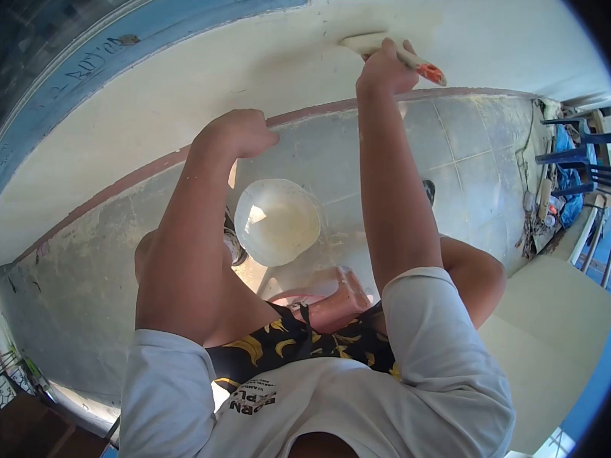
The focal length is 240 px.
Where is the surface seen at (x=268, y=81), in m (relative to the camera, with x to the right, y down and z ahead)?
(-0.065, -0.289, 0.391)

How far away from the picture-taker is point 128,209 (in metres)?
0.654

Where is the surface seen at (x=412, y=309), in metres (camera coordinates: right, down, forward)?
(0.106, 0.077, 0.202)

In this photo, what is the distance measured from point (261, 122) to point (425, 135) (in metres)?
0.750

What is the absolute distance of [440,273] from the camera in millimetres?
221

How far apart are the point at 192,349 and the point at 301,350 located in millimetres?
241

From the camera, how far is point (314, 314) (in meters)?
0.547

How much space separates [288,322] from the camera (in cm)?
45.3

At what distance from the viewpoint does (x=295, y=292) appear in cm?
75.6

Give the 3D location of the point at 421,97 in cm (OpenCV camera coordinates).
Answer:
(46.0, -50.3, 72.5)

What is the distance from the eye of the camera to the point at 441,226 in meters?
0.790

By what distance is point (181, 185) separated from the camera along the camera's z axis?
0.198 metres

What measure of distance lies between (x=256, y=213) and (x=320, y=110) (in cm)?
37.3

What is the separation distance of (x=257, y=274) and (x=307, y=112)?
20.77 inches

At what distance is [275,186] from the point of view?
574 mm

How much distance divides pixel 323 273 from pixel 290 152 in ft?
1.316

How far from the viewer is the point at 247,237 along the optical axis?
1.932ft
